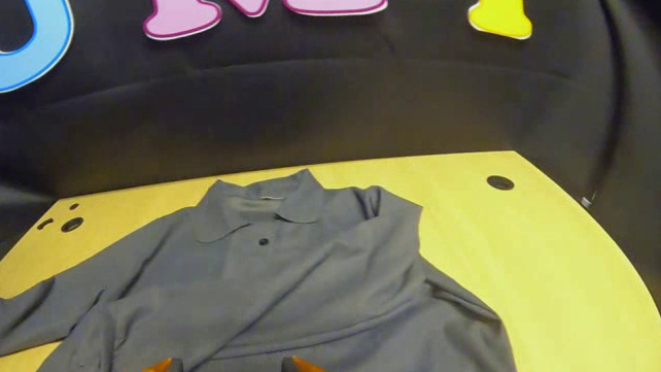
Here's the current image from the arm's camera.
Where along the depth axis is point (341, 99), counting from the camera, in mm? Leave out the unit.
581
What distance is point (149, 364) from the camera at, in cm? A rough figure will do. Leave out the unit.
25
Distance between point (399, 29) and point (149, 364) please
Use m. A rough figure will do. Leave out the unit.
0.64
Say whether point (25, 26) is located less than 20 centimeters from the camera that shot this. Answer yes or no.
no
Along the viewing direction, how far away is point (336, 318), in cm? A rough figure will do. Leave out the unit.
31
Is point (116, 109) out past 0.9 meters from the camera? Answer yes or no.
no
